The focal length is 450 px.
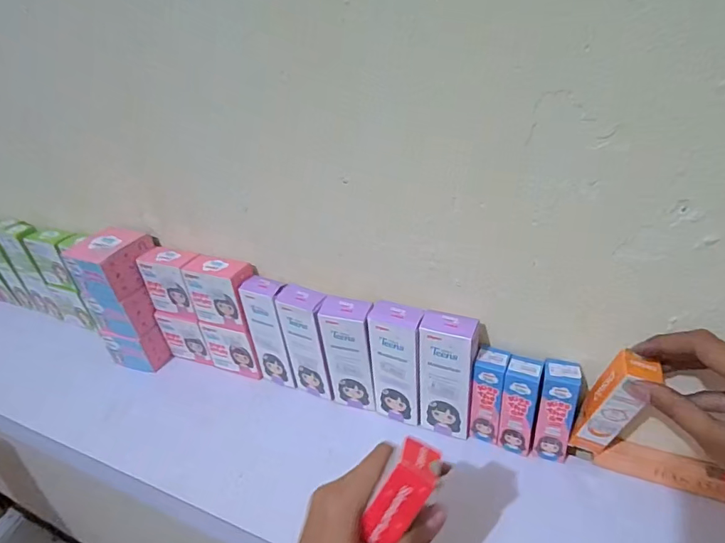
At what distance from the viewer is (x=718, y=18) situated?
215 millimetres

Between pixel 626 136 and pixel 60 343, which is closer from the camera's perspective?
pixel 626 136

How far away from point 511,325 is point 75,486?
1.424 meters

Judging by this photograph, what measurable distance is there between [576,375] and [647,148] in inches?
6.34

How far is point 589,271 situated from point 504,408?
12.5 cm

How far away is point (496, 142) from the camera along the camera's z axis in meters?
0.283

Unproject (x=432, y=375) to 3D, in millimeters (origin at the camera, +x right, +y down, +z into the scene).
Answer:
(56, 83, 361)

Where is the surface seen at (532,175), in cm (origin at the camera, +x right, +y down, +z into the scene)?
(10.7, -6.0, 28.3)

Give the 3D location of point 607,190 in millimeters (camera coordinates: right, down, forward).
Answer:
(146, -48, 268)

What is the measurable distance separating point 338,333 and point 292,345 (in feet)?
0.205

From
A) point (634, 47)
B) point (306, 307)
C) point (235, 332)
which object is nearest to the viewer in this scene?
point (634, 47)

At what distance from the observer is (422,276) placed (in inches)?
13.86

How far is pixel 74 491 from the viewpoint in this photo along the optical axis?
4.180ft

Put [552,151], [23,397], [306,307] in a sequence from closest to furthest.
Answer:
[552,151]
[306,307]
[23,397]

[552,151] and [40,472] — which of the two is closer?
[552,151]

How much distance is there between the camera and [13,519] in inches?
54.64

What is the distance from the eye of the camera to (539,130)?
0.268 metres

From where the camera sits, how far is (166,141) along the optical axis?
46.5cm

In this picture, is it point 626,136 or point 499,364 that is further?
point 499,364

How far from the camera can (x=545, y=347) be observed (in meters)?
0.336

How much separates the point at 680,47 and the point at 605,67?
33 mm

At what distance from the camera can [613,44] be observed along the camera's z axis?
0.235 meters

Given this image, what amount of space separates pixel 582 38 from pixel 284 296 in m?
0.282
